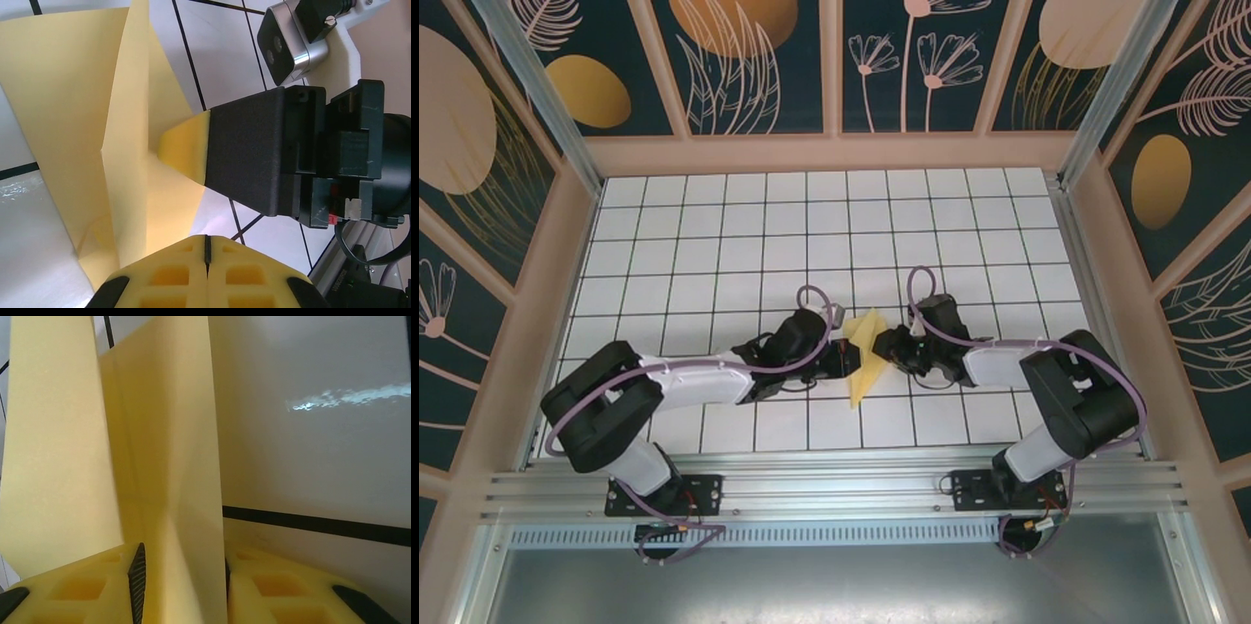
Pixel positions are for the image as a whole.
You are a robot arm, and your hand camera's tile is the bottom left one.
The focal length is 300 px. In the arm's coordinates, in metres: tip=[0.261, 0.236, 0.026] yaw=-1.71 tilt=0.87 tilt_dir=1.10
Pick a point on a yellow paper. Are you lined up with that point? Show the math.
Yellow paper: pixel (157, 452)
Where the gripper would land if it went straight down: (181, 554)
Error right in the picture ≈ -0.018 m
Error up in the picture ≈ 0.030 m
Picture right, in the arm's axes = (cos(yaw), sin(yaw)) = (cos(-1.71), sin(-1.71)) = (-0.139, -0.990)
Picture up, in the arm's axes = (-sin(yaw), cos(yaw)) = (0.990, -0.139)
Move = error right × picture right + error up × picture up = -0.018 × (-0.139, -0.990) + 0.030 × (0.990, -0.139) = (0.032, 0.014) m
Goal = tip + move = (0.261, 0.236) + (0.032, 0.014) = (0.293, 0.250) m
Length of the move = √(0.032² + 0.014²) = 0.035 m
Lined up (within 0.02 m)? 0.035 ≥ 0.02, so no
